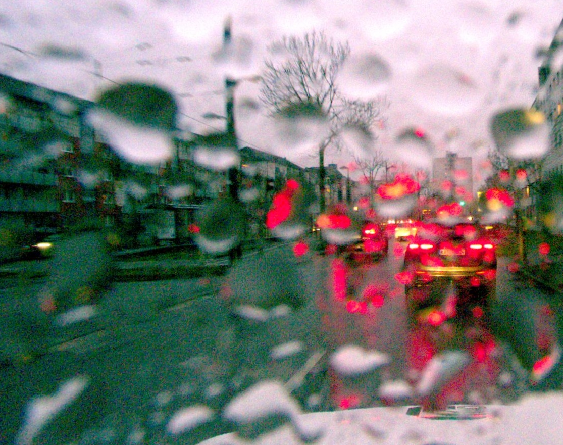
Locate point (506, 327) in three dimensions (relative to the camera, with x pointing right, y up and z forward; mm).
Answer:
(3980, -1878, 8058)

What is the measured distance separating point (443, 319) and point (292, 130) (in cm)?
2274

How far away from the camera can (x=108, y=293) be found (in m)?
12.7

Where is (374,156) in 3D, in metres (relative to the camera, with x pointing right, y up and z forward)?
(7.79, 5.43, 40.35)

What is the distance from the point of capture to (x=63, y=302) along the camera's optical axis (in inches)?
460

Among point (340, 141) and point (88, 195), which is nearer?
point (340, 141)

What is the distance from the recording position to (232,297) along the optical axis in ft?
35.5

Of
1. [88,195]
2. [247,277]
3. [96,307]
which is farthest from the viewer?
[88,195]

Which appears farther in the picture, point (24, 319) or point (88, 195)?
point (88, 195)

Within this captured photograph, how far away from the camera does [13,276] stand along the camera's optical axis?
732 inches

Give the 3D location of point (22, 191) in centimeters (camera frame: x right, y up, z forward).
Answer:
(-2287, 294, 5683)

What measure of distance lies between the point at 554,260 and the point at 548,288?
5.27 meters

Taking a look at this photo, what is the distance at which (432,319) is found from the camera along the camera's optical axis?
28.2 feet

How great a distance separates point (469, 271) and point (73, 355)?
5.93m

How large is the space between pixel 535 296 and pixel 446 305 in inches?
67.3

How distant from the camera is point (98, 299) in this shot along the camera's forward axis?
1174cm

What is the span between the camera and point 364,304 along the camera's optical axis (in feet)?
29.1

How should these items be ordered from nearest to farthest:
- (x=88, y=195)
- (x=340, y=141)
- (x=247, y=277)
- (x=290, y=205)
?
(x=247, y=277) → (x=340, y=141) → (x=290, y=205) → (x=88, y=195)

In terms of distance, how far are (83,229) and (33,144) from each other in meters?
9.83

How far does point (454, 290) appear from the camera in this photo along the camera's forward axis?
8.49 metres

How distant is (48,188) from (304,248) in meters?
44.2

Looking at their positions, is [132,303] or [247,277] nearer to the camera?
[132,303]

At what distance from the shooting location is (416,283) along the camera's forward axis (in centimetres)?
869
